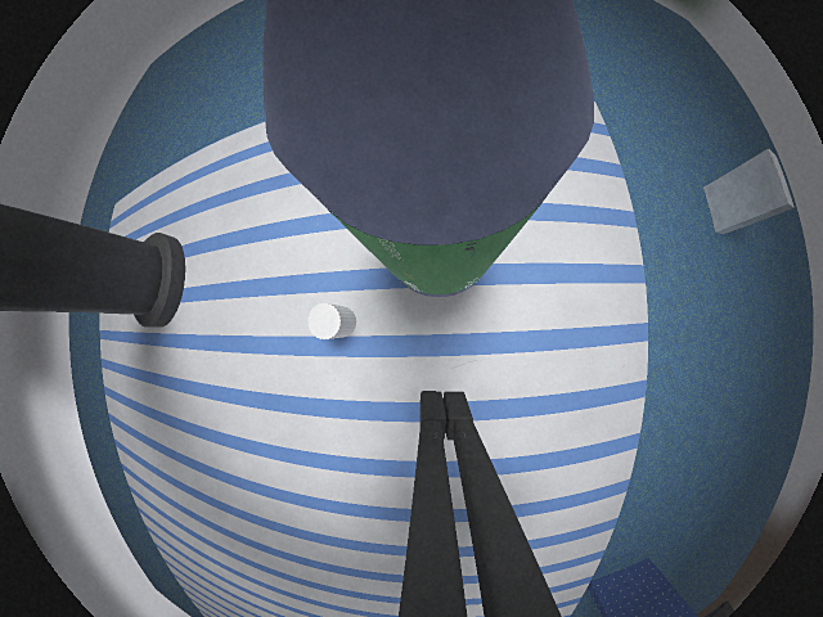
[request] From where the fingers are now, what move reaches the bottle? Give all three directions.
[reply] 11 mm left / 78 mm up / 80 mm back
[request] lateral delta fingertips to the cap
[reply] 55 mm left
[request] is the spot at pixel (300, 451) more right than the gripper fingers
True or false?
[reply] false
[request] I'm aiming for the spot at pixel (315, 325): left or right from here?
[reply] left
